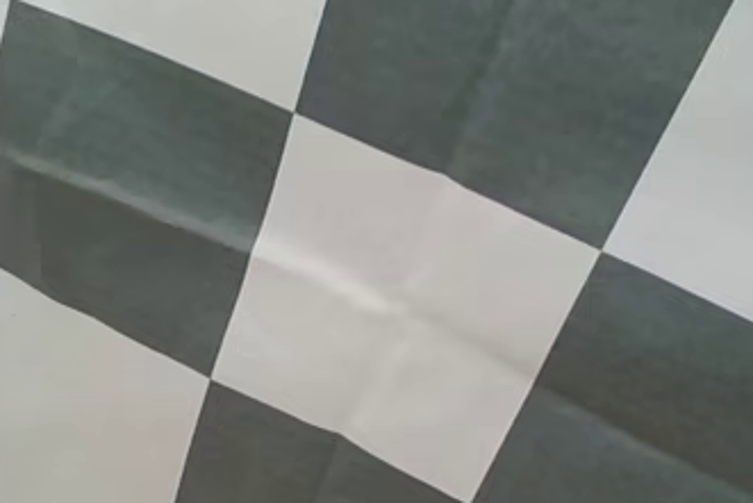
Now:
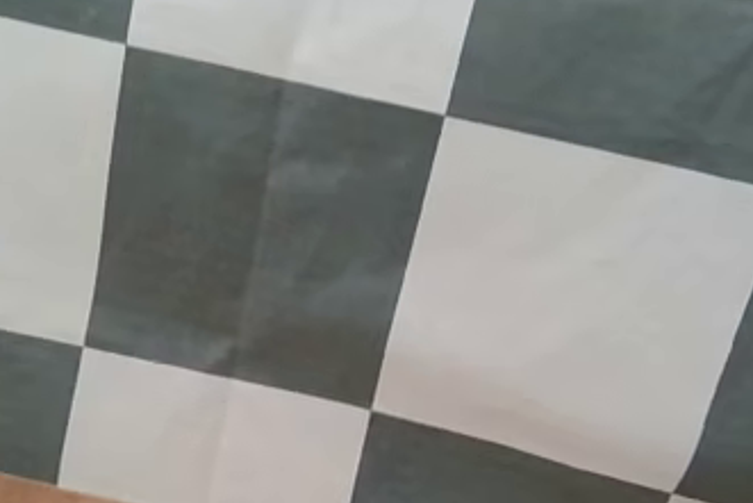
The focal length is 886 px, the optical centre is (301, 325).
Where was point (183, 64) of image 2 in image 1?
[256, 404]
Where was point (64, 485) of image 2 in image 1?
out of view
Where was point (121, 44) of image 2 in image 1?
[207, 377]
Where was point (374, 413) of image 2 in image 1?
out of view
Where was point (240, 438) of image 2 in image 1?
out of view
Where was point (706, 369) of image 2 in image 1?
out of view
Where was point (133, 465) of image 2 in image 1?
out of view
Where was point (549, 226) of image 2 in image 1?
out of view
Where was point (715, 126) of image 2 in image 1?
out of view
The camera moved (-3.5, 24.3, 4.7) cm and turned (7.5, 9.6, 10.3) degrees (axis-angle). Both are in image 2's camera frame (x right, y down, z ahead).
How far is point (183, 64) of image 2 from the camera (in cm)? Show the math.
Match in image 1: (256, 404)
Lens distortion: small
Corrected for the turn = (256, 404) rotated by (-7.5, -9.6, -10.3) degrees = (129, 547)
Disparity in y = 547 - 64 = 483 px
Pixels from centre = 547 - 325 = 222 px
Depth = (focal length * move down - pixels from centre * move ahead) / disparity = (886 * 24.3 - 222 * 4.7) / 483 = (21529.8 - 1043.4) / 483 = 20486.4 / 483 = 42.4 cm
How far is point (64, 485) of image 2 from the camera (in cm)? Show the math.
Match in image 1: out of view, so can't triangulate
Depth ≈ 47.7 cm
